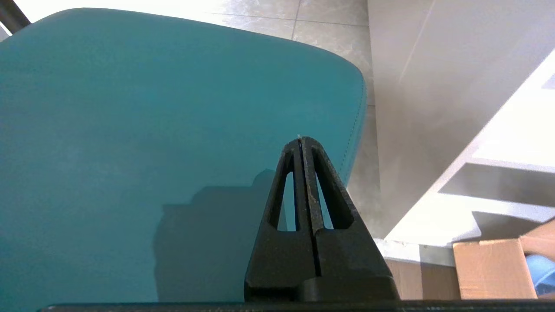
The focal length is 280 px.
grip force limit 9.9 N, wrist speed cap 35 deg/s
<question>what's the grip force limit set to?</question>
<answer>9.9 N</answer>
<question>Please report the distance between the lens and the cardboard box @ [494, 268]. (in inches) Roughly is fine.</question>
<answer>23</answer>
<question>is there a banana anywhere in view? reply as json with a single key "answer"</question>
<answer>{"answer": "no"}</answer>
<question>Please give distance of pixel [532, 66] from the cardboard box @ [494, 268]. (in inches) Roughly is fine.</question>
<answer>18</answer>
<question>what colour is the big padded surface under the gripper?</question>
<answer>teal green</answer>
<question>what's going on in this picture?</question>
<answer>a black gripper points out over a smooth padded surface, with a tiled floor, a pale panel and an open cardboard box off to the side.</answer>
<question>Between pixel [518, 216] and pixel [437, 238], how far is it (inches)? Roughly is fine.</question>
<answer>9</answer>
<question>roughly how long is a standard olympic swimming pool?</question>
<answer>50 metres</answer>
